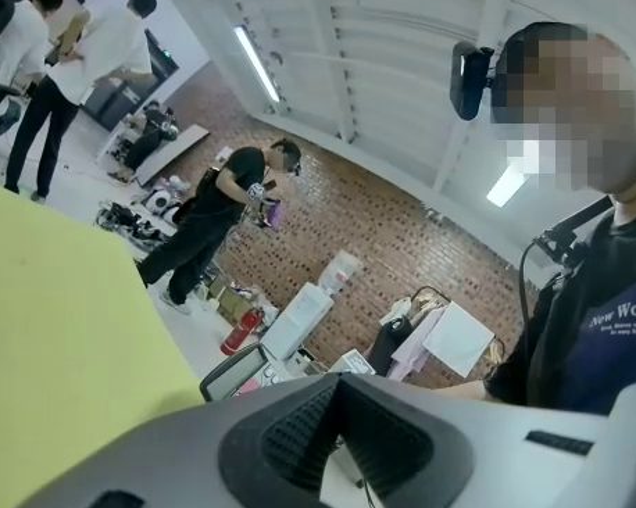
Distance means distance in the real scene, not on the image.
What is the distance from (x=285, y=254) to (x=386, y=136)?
2.098 m

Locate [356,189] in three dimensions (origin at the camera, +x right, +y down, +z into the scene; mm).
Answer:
(500, -866, 2722)

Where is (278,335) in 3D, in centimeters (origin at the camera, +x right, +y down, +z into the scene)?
(-42.2, 84.6, 209.4)

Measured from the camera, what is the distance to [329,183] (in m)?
2.854

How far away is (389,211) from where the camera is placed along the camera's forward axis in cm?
250.6

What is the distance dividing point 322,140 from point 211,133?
8.450ft

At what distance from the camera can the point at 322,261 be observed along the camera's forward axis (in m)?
2.549

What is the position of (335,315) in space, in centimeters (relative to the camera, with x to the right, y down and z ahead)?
(19.4, 70.5, 232.0)

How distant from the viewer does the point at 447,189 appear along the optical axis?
2.394m

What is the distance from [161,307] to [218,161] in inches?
121.76

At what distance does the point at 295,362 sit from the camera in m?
2.039

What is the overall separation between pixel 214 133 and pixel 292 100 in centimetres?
183.0

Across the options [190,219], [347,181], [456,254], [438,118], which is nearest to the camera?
[190,219]

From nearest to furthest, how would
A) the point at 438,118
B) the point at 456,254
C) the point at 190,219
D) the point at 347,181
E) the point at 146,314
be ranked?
1. the point at 146,314
2. the point at 190,219
3. the point at 438,118
4. the point at 456,254
5. the point at 347,181

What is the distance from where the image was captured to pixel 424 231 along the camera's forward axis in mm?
2318

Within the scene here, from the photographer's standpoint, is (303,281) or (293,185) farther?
(293,185)

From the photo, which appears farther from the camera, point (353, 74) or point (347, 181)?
point (347, 181)

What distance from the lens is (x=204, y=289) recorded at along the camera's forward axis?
2138 mm

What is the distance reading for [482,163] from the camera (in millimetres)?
1794

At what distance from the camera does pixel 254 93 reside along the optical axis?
3.335 meters

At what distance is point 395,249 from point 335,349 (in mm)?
1343

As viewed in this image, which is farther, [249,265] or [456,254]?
[249,265]

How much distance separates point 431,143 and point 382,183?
787 millimetres
